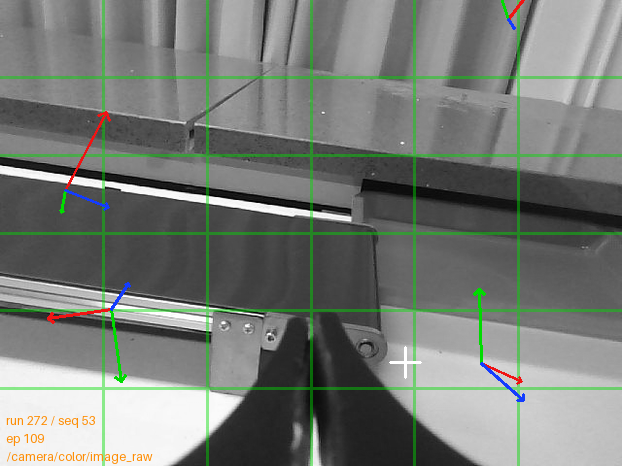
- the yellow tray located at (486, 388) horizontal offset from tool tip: Right: 131 mm
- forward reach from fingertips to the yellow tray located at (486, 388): 201 mm
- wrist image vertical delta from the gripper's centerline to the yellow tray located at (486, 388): Down: 176 mm
